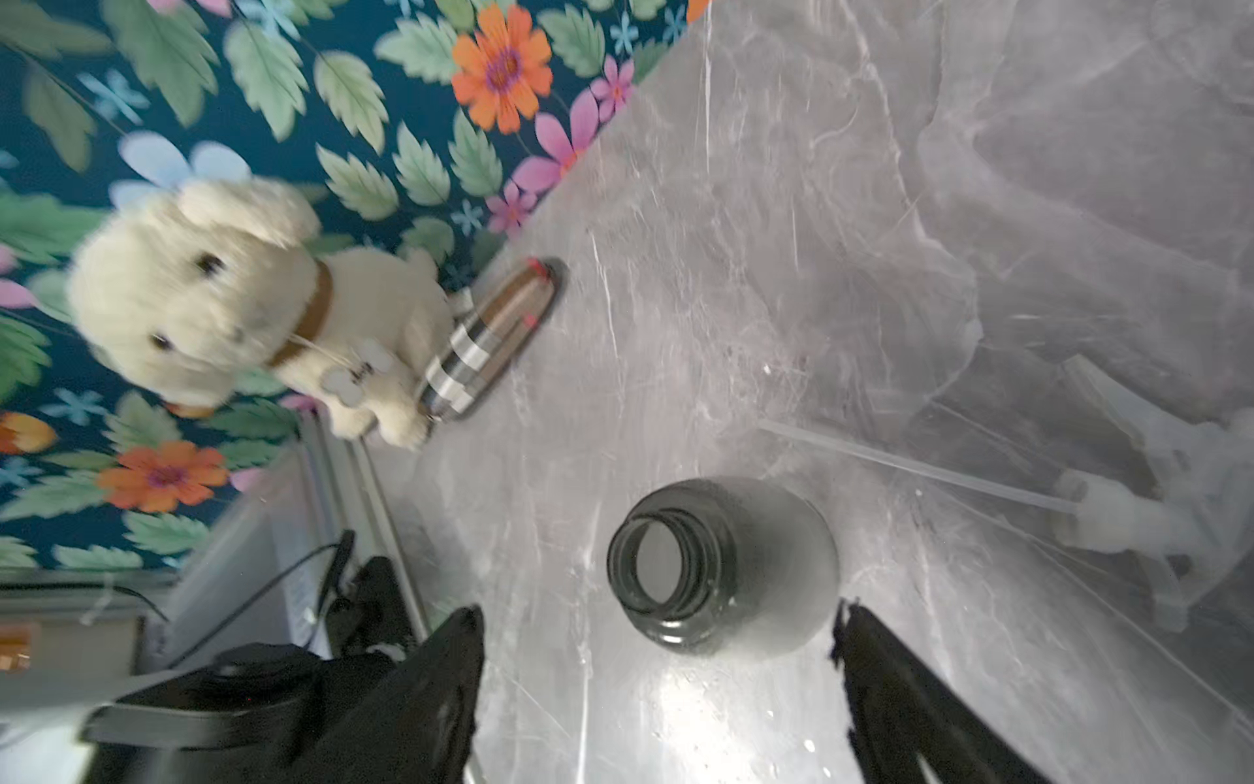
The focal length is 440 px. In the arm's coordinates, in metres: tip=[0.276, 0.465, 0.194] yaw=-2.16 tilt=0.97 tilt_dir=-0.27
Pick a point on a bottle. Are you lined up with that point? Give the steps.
Bottle: pixel (720, 562)
Going straight down, the gripper lands at: (710, 625)
Error right in the image ~ 0.005 m
Error up in the image ~ 0.016 m
Image right, in the arm's axes = (cos(yaw), sin(yaw)) = (cos(-2.16), sin(-2.16)) = (-0.556, -0.831)
Image up, in the arm's axes = (-sin(yaw), cos(yaw)) = (0.831, -0.556)
Move = error right * image right + error up * image up = 0.005 * (-0.556, -0.831) + 0.016 * (0.831, -0.556) = (0.011, -0.013) m
Target = tip + move = (0.276, 0.465) + (0.011, -0.013) = (0.287, 0.452) m
Distance to move = sqrt(0.011**2 + (-0.013)**2) = 0.017 m
Lined up (within 0.02 m)? 0.017 < 0.02, so yes
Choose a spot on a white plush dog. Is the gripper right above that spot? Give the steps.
White plush dog: pixel (202, 295)
Going straight down, the gripper lands at: (710, 625)
Error right in the image ~ -0.307 m
Error up in the image ~ 0.165 m
Image right, in the arm's axes = (cos(yaw), sin(yaw)) = (cos(-2.16), sin(-2.16)) = (-0.556, -0.831)
Image up, in the arm's axes = (-sin(yaw), cos(yaw)) = (0.831, -0.556)
Move = error right * image right + error up * image up = -0.307 * (-0.556, -0.831) + 0.165 * (0.831, -0.556) = (0.308, 0.163) m
Target = tip + move = (0.276, 0.465) + (0.308, 0.163) = (0.584, 0.628) m
Distance to move = sqrt(0.308**2 + 0.163**2) = 0.348 m
Lined up (within 0.02 m)? 0.348 >= 0.02, so no
